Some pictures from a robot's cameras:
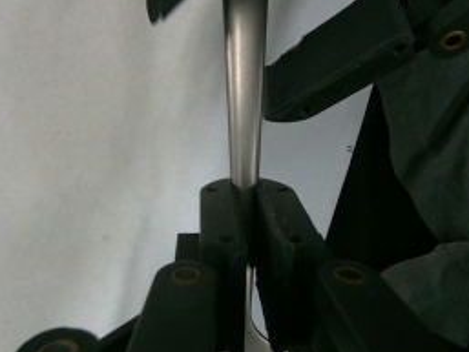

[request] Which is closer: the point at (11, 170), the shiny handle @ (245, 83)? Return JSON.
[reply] {"answer": "shiny handle @ (245, 83)"}
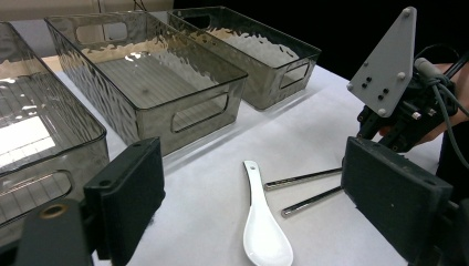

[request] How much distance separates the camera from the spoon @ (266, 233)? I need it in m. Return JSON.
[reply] {"answer_m": 0.23}
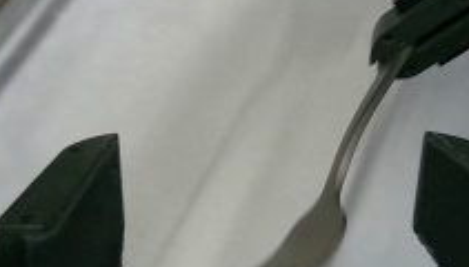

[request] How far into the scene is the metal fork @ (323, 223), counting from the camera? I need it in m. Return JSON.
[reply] {"answer_m": 0.21}
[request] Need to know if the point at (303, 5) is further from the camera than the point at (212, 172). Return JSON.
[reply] {"answer": true}
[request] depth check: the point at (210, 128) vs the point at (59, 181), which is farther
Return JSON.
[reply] {"answer": "point at (210, 128)"}
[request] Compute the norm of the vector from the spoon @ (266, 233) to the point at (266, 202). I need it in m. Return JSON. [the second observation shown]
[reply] {"answer_m": 0.03}
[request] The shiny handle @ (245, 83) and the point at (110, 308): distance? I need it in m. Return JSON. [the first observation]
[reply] {"answer_m": 0.11}
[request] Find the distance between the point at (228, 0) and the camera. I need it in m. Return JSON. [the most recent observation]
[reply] {"answer_m": 0.24}
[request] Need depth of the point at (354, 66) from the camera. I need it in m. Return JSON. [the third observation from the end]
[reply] {"answer_m": 0.10}
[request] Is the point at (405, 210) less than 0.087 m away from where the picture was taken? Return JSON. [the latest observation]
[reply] {"answer": false}
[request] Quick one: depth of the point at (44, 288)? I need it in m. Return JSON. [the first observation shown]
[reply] {"answer_m": 0.14}
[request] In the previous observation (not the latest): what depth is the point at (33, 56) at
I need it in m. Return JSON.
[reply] {"answer_m": 0.26}
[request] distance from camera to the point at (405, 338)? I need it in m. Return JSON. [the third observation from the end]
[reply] {"answer_m": 0.05}
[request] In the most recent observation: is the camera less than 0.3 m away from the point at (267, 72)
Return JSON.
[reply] {"answer": true}
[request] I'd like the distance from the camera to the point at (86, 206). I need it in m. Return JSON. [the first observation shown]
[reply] {"answer_m": 0.15}
